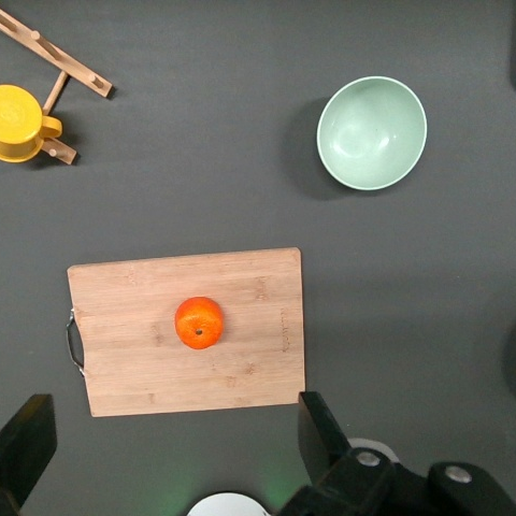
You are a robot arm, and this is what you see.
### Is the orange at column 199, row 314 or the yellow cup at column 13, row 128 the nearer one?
The yellow cup

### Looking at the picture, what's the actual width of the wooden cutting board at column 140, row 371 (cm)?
32.3 centimeters

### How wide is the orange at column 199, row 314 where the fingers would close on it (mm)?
63 millimeters

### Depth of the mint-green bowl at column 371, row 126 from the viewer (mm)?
544 millimeters

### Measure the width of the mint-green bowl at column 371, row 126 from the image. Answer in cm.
13.2 centimeters

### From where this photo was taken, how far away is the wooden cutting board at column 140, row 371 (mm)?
625 millimeters

